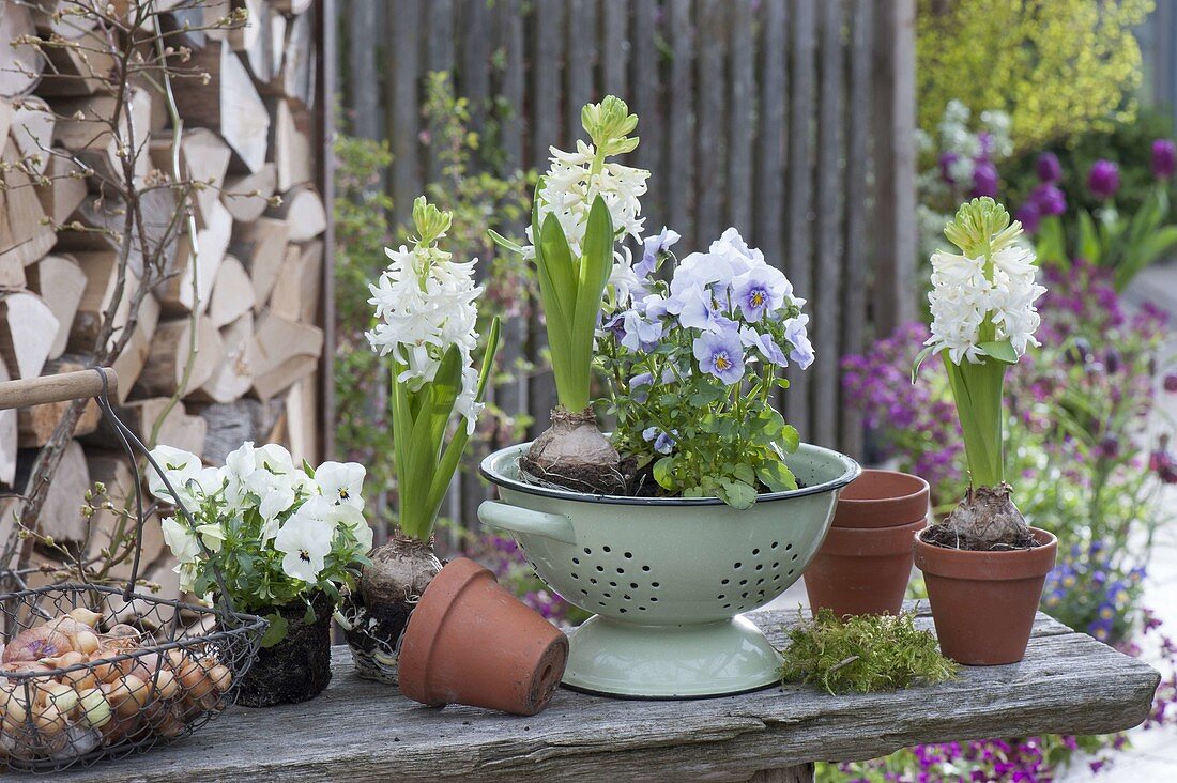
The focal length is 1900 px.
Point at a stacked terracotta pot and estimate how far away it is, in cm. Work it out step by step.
Location: (869, 546)
Endpoints: (836, 615), (904, 474)
Apparent span = sqrt((904 - 836)**2 + (615 - 474)**2) = 157 px
True span ~ 11.6 cm
Depth = focal length * true span / apparent span = 1900 * 11.6 / 157 = 140.4 cm
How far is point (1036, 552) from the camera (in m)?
1.33
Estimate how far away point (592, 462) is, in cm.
129.2
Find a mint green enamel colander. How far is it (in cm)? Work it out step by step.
Location: (670, 574)
Endpoints: (483, 522), (804, 568)
Apparent span = sqrt((804 - 483)**2 + (568 - 522)**2) = 324 px
True span ~ 21.9 cm
Depth = focal length * true span / apparent span = 1900 * 21.9 / 324 = 128.4 cm
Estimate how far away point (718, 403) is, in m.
1.28
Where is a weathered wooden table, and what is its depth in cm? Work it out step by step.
Location: (655, 734)
Endpoints: (61, 774), (1149, 692)
Apparent span = sqrt((1149 - 61)**2 + (774 - 692)**2) = 1091 px
True span ~ 71.9 cm
Depth = focal length * true span / apparent span = 1900 * 71.9 / 1091 = 125.2 cm
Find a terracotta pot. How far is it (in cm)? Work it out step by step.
Location: (479, 645)
Endpoints: (411, 616), (560, 680)
Apparent span = sqrt((560 - 411)**2 + (680 - 616)**2) = 162 px
True span ~ 10.6 cm
Depth = focal length * true span / apparent span = 1900 * 10.6 / 162 = 124.3 cm
